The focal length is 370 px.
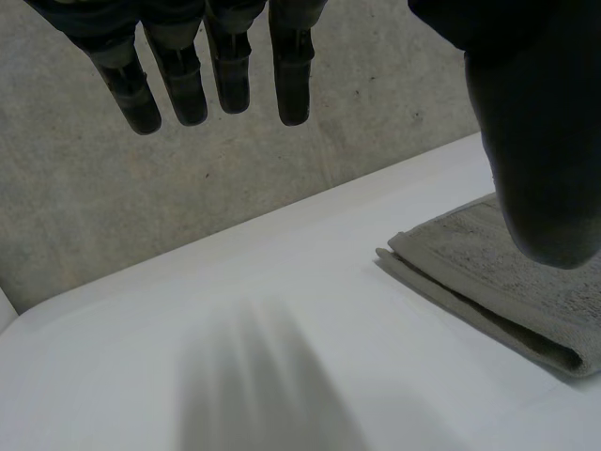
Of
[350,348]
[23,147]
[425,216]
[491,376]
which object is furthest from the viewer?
[23,147]

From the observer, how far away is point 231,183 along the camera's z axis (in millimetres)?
648

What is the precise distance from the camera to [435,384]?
198 mm

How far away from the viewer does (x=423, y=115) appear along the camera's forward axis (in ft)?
2.40

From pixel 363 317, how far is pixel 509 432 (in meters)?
0.13

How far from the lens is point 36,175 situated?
558 mm

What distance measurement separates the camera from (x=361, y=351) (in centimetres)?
24.1

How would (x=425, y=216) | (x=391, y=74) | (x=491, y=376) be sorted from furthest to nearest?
(x=391, y=74)
(x=425, y=216)
(x=491, y=376)

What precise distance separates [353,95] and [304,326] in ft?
1.70

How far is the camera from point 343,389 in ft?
0.70

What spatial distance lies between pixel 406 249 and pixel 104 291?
437 mm

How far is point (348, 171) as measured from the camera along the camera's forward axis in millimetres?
710

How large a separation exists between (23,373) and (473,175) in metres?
0.58

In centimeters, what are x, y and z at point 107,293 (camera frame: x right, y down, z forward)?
(-27.6, 9.2, 52.1)

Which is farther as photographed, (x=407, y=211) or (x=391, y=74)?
(x=391, y=74)

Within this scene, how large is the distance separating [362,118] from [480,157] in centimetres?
22.1

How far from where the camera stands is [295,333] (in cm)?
28.2

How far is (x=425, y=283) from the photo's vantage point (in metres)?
0.29

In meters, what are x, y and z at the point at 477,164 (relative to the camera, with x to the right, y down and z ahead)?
(0.266, -0.096, 0.554)

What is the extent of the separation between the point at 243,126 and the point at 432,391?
0.54 metres

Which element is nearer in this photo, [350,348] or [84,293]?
[350,348]

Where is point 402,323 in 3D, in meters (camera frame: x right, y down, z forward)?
(0.070, 0.066, 0.257)

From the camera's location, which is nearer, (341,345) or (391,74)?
(341,345)
